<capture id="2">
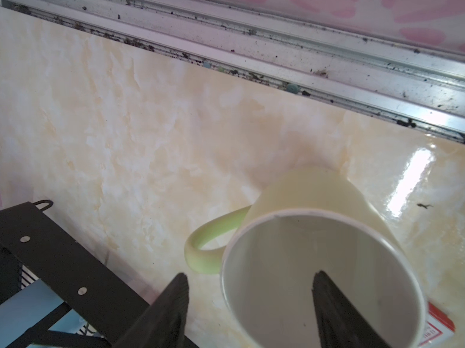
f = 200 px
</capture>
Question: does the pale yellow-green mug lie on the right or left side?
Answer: right

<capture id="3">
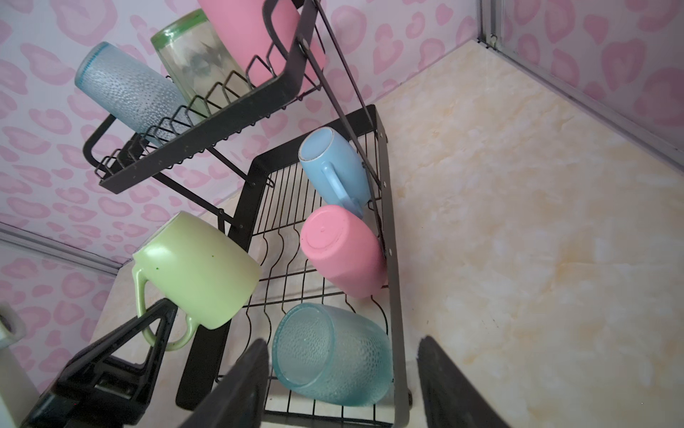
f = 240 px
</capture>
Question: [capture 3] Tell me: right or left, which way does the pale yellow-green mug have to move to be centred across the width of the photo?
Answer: right

